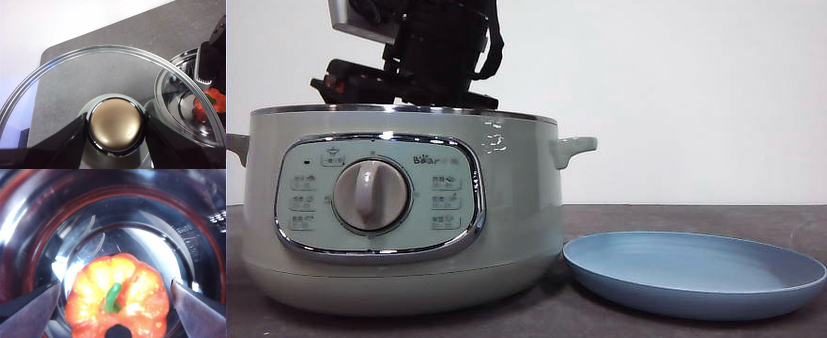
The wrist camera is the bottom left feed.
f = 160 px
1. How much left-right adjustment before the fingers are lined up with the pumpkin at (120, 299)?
0.3 centimeters to the right.
